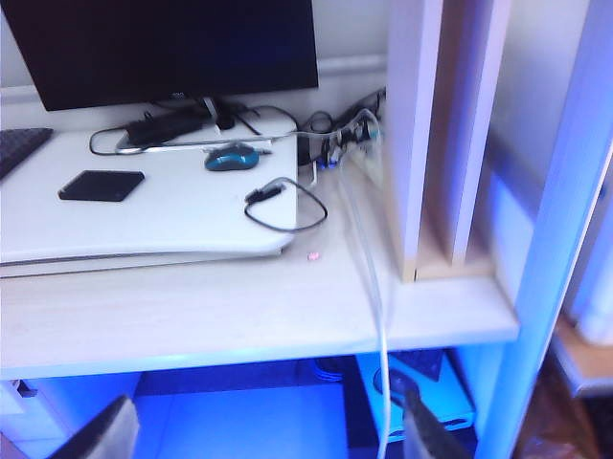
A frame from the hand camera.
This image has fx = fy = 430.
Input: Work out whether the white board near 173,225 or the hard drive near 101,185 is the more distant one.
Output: The hard drive, by depth.
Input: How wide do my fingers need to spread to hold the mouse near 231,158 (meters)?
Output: Something like 0.049 meters.
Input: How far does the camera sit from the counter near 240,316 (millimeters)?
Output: About 552 millimeters.
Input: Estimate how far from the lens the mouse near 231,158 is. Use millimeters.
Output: 750 millimeters, roughly.
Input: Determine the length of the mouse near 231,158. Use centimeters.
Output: Roughly 8.9 centimeters at its longest.
